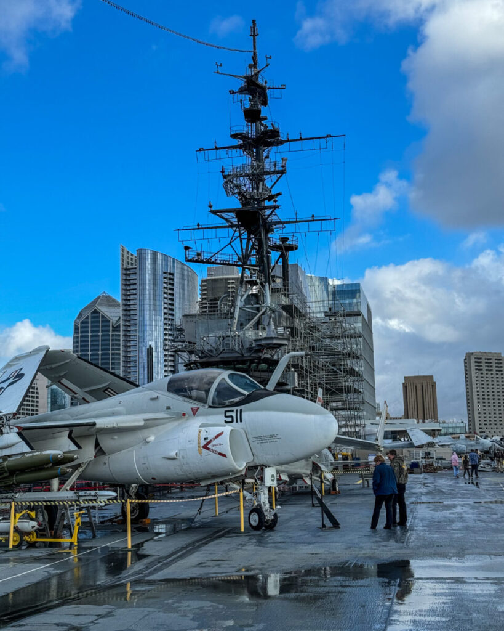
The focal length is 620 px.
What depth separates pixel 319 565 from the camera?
8.52 meters

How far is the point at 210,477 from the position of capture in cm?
1262

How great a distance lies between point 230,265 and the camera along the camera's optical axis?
5956 centimetres

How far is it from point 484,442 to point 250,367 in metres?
28.5

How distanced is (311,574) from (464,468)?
28450 millimetres

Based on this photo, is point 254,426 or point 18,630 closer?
point 18,630

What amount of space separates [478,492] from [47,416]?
1520 cm

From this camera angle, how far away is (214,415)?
12.8 m

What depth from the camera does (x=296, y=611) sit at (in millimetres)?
6125

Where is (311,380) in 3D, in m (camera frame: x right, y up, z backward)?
(5.65, -6.15, -58.62)

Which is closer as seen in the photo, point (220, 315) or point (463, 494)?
point (463, 494)

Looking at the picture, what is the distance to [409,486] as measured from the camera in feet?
86.9

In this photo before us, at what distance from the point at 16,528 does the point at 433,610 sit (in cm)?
849

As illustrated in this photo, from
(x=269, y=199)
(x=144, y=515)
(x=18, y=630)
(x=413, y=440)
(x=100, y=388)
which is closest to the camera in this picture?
(x=18, y=630)

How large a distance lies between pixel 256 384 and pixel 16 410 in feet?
16.9

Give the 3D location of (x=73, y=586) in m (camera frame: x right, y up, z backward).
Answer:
(-2.26, -3.43, -7.84)

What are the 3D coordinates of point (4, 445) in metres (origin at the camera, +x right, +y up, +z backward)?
(-4.77, -2.50, -11.93)

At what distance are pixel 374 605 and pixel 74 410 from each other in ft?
36.5

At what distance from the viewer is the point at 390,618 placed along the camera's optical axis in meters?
5.70

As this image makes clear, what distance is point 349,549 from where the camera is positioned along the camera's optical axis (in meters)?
9.80

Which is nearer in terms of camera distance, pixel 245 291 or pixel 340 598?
pixel 340 598

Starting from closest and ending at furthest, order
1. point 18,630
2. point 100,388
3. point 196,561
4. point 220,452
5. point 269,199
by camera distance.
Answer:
point 18,630
point 196,561
point 220,452
point 100,388
point 269,199

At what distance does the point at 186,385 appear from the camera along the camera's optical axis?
13.5 metres
